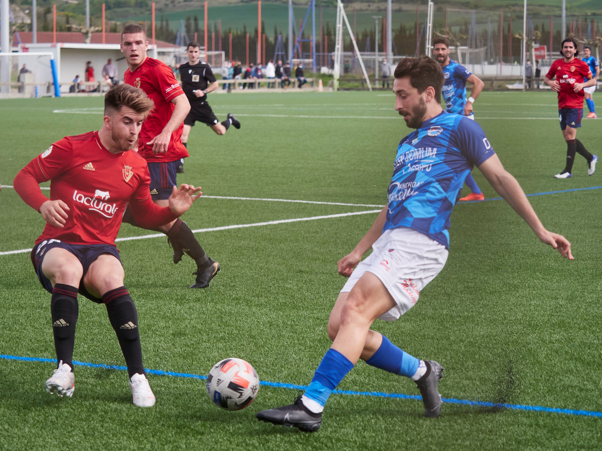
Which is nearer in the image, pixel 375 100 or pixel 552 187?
pixel 552 187

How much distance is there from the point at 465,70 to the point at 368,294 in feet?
23.7

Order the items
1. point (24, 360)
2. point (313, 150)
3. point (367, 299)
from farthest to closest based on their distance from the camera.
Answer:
point (313, 150), point (24, 360), point (367, 299)

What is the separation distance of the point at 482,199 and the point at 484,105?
63.9 ft

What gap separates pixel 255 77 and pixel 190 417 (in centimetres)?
5430

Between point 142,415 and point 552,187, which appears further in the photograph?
point 552,187

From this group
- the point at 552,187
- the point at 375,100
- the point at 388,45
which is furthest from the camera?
the point at 375,100

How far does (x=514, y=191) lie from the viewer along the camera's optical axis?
3.21 meters

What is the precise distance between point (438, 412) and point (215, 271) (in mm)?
2729

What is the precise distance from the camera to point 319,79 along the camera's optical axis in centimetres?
5352

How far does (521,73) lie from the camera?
1381 inches

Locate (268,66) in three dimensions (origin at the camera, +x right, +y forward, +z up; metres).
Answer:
(-2.08, 51.61, 10.30)

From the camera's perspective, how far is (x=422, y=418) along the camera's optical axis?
3361 millimetres

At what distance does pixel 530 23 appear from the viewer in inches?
96.7

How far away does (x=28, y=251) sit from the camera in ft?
22.3

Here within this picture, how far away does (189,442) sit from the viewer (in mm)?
3133

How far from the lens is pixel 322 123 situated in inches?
858

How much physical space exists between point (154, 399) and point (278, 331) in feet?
4.02

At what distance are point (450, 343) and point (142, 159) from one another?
6.36ft

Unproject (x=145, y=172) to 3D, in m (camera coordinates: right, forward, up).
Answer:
(-0.80, 4.09, 0.27)

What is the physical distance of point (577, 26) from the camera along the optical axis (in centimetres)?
2526

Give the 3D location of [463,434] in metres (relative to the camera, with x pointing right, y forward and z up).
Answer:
(0.66, 3.25, -0.85)
